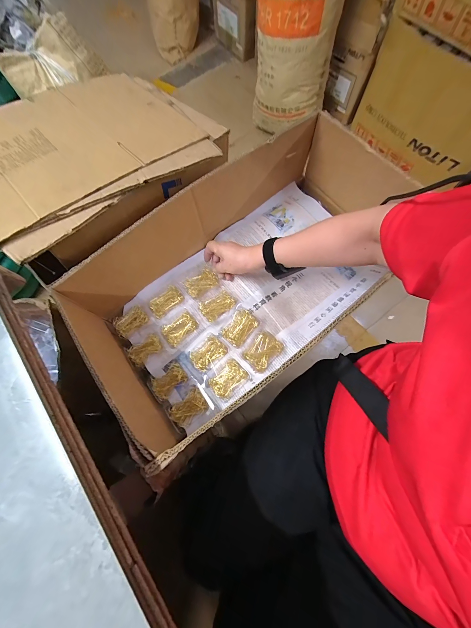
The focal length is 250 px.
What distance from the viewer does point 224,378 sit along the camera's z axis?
48.5cm

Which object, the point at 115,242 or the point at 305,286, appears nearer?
the point at 115,242

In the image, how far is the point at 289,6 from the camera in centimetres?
96.1

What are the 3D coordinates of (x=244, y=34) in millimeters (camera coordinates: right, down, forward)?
(60, -1925, 1697)

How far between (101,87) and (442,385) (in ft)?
2.784

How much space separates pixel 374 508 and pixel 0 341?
48.3 centimetres

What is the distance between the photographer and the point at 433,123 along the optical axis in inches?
40.22

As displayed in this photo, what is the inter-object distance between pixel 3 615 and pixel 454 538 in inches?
15.18

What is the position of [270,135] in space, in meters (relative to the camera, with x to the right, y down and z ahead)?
(0.210, -1.081, 1.488)

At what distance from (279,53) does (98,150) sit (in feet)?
3.821

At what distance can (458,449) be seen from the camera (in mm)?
177

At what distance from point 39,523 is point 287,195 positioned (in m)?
0.704

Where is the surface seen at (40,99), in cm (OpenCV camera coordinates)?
(-43.7, -47.8, 55.0)

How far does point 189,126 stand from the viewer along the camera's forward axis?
0.553 meters

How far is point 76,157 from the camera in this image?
471 millimetres

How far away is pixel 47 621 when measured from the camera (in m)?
0.220

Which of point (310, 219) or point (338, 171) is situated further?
point (310, 219)

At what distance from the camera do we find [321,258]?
1.289 feet

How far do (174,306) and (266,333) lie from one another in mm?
210

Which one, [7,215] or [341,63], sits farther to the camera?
[341,63]

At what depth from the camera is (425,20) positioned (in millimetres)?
870

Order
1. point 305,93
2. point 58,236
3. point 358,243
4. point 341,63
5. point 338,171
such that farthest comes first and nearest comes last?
point 341,63 > point 305,93 > point 338,171 > point 58,236 > point 358,243

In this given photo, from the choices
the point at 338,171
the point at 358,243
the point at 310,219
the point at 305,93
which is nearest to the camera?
the point at 358,243
